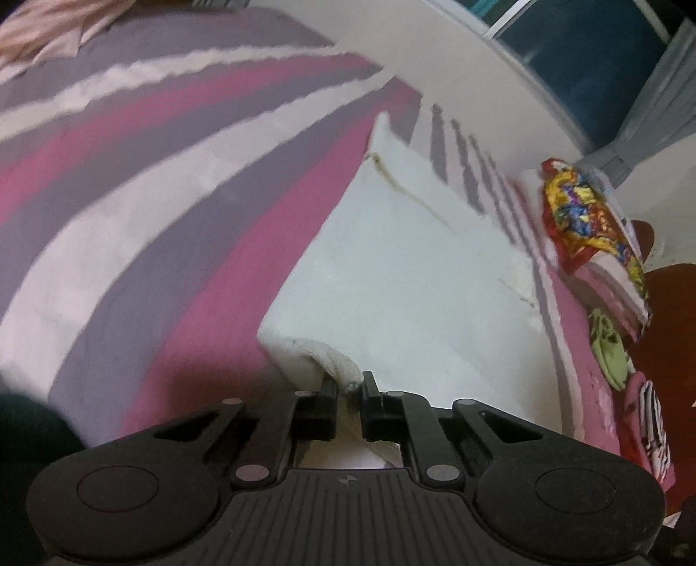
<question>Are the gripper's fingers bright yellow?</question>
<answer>No, they are black.</answer>
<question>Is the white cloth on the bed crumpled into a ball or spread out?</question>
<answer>It is mostly spread out flat, with one edge bunched up at the gripper.</answer>
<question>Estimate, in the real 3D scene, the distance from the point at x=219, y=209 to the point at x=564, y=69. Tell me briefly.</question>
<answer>~165.4 centimetres</answer>
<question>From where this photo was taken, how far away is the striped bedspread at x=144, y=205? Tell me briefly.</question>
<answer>Roughly 18.6 centimetres from the viewpoint.</answer>
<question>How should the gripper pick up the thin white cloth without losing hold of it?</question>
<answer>Pinch a bunched edge firmly, then lift slowly.</answer>
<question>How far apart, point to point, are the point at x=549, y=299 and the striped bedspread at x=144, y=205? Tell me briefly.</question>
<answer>Roughly 71.8 centimetres in a straight line.</answer>
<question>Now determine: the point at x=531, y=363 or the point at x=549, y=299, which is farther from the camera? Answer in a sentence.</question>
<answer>That's the point at x=549, y=299.</answer>
